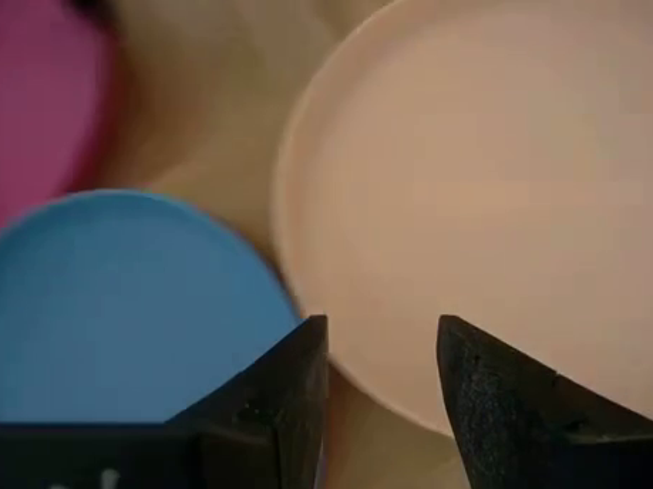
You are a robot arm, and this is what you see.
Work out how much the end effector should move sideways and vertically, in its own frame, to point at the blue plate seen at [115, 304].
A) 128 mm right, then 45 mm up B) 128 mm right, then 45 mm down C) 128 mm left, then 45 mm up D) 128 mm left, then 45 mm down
D) 128 mm left, then 45 mm down
